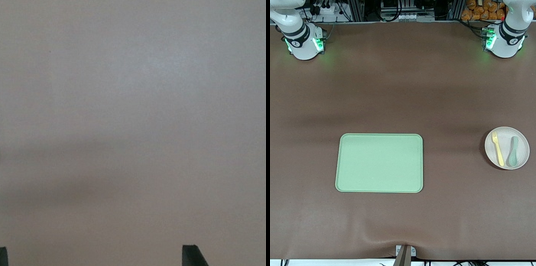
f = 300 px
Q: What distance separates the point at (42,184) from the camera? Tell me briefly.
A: Roughly 0.65 m.
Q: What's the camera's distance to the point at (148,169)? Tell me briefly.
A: Its depth is about 0.65 m.
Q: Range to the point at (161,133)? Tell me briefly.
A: Looks like 0.65 m.
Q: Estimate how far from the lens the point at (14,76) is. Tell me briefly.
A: 0.61 m or so.
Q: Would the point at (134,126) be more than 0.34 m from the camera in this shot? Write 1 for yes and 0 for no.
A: 1
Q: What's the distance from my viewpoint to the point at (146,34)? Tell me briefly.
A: That's 0.62 m.
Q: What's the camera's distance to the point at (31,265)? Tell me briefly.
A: I'd say 0.67 m.
